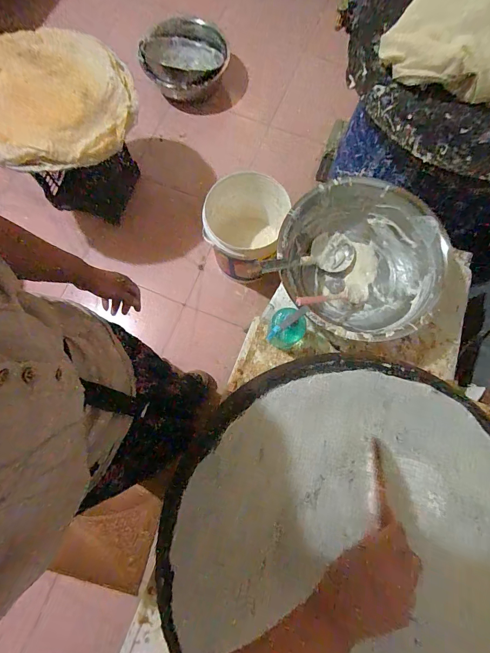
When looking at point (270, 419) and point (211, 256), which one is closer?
point (270, 419)

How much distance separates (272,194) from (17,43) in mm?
899

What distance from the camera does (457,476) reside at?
1.591 feet

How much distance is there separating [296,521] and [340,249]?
66.6 cm

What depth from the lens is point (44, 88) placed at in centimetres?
104.5

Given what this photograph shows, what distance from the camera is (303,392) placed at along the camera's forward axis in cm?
50.8

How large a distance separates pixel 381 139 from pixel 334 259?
11.59 inches

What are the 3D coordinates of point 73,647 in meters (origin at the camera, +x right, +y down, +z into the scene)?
(-0.341, 0.638, 0.664)

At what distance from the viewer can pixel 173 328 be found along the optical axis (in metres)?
1.45

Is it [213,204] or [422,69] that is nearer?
[422,69]

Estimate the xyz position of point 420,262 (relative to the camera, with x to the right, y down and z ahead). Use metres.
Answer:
(0.444, -0.162, 0.850)

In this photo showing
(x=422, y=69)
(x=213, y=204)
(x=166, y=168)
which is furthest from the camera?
(x=166, y=168)

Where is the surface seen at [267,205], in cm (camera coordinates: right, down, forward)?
(8.8, -47.4, 131.4)

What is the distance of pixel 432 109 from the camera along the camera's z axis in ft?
2.32

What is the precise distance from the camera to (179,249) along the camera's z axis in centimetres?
151.9

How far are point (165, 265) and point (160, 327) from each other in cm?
28.1

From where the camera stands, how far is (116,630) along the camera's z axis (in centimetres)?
70.5

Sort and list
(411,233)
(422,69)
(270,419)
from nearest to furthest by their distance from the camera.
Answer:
(270,419) → (422,69) → (411,233)

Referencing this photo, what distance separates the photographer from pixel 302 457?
487mm

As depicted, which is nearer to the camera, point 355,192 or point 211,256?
point 355,192

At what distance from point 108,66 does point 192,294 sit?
0.83 meters

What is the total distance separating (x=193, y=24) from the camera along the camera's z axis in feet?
5.00

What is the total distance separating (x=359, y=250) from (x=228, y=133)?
3.979ft
